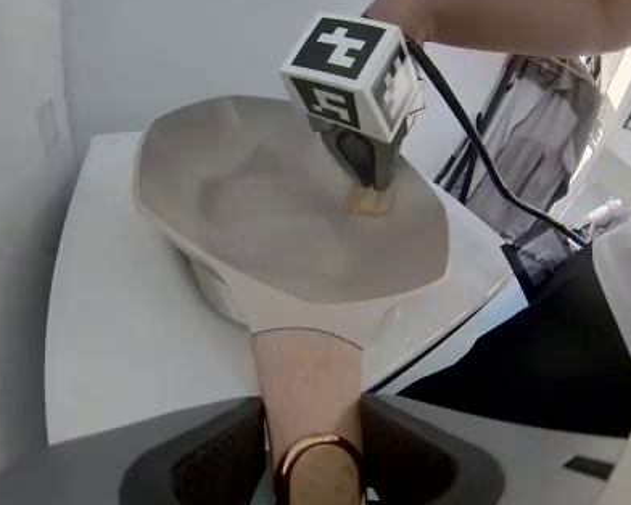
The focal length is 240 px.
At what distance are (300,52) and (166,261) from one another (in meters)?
0.183

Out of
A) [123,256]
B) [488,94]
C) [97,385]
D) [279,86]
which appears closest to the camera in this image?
[97,385]

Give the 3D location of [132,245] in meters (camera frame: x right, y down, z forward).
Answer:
(-0.152, -0.009, 0.174)

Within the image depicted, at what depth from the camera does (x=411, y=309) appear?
25.2 cm

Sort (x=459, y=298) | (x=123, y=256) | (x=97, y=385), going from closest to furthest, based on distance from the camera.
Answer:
(x=97, y=385) → (x=123, y=256) → (x=459, y=298)

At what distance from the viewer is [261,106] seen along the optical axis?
30.6 cm

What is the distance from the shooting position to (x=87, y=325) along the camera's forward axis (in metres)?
0.120

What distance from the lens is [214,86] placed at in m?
0.336

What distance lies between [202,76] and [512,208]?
1.067 m

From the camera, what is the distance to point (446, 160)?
739 mm

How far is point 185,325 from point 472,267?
1.355ft

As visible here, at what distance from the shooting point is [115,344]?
12.1 centimetres

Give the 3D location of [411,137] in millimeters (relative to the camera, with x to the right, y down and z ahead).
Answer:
(267, -326, 632)

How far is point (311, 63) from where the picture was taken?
141 millimetres

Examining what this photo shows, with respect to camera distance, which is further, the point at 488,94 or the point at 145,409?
the point at 488,94

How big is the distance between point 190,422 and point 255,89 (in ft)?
1.520

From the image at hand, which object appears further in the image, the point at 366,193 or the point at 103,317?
the point at 366,193

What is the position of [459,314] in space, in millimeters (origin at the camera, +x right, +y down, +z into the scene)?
(183, 76, 276)

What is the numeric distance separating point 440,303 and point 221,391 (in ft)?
0.852

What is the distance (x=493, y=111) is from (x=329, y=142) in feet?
2.362

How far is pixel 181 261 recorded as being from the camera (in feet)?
0.594

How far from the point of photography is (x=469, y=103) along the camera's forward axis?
609mm

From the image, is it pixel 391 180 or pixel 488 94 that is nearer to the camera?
pixel 391 180
